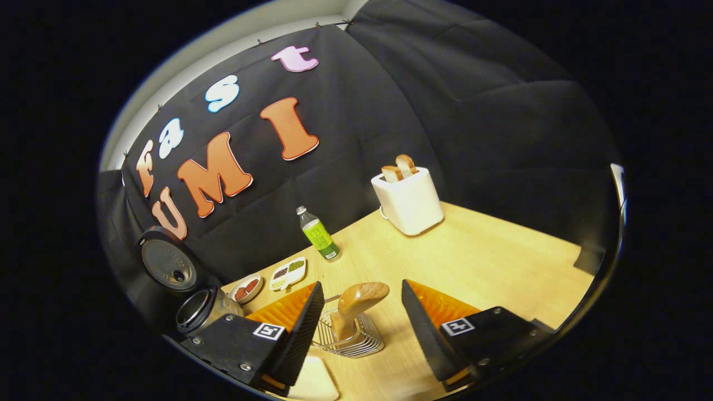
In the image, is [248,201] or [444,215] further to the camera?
[248,201]

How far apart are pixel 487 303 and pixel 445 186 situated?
0.78 metres

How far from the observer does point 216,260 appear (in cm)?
68.3

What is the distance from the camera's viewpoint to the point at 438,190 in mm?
842

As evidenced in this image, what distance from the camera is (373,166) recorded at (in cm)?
76.5

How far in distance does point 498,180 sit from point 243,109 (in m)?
1.14

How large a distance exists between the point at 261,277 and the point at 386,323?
55.4 centimetres

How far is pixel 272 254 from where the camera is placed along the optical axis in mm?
741

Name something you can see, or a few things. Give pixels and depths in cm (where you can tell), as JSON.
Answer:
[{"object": "wire chopstick holder", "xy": [357, 342]}, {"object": "white toaster", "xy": [409, 198], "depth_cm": 39.5}, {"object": "wooden spoon", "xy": [357, 303]}, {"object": "green bottle", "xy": [318, 234], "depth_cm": 50.0}, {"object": "open cooker", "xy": [198, 309]}]

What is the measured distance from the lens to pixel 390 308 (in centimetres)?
26.2

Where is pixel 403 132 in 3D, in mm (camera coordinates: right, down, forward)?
(213, -375, 745)

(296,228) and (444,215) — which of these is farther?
(296,228)

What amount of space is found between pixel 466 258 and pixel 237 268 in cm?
96.7

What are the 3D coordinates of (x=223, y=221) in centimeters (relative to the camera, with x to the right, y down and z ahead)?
(-61.6, 9.3, 65.4)

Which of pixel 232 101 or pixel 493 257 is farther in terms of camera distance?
pixel 232 101

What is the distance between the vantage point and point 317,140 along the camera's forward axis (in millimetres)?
693

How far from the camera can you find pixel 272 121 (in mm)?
626

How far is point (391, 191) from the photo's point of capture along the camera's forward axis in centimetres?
39.8
